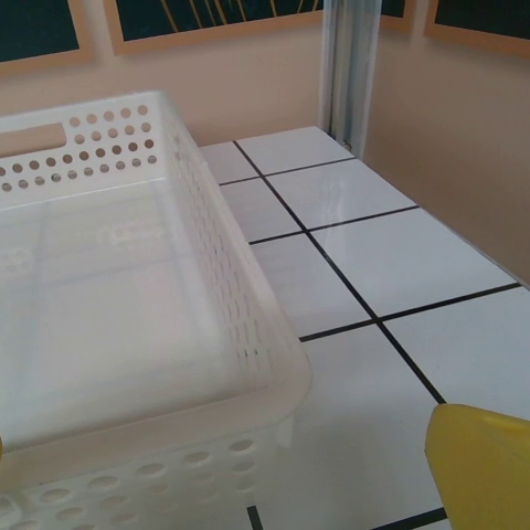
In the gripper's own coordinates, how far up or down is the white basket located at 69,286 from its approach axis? down 7.1cm
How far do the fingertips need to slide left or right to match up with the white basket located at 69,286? left 9.4cm
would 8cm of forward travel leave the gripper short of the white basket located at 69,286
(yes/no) yes
